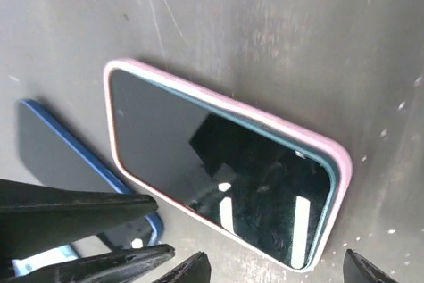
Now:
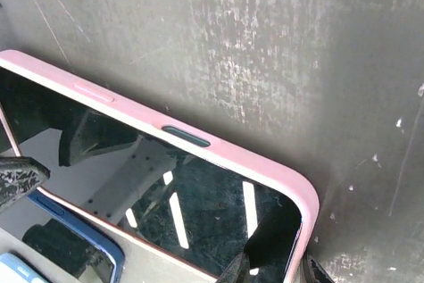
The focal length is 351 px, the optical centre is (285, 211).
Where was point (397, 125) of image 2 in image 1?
[400, 107]
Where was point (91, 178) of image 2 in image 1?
[159, 148]
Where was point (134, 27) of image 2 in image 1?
[222, 33]
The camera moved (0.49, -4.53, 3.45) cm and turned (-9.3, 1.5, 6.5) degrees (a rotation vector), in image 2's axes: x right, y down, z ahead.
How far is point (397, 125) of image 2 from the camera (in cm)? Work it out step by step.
Same point in image 1: (400, 107)
Lens distortion: small
Without the rotation = (400, 107) rotated by (9.3, -1.5, -6.5) degrees = (381, 30)
Parallax in y = 30 − 125 = -95 px
Pixels from centre = 30 − 211 = -181 px
Depth = (focal length × move down − pixels from centre × move ahead) / parallax = (351 × (-4.53) − (-181) × 3.45) / (-95) = (-1590.03 − (-624.45)) / (-95) = -965.58 / (-95) = 10.2 cm
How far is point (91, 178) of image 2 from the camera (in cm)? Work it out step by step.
Same point in image 1: (159, 148)
Lens distortion: small
Without the rotation = (159, 148) rotated by (9.3, -1.5, -6.5) degrees = (133, 102)
Parallax in y = 102 − 178 = -76 px
Pixels from centre = 102 − 211 = -109 px
Depth = (focal length × move down − pixels from centre × move ahead) / parallax = (351 × (-4.53) − (-109) × 3.45) / (-76) = (-1590.03 − (-376.05)) / (-76) = -1213.98 / (-76) = 16.0 cm
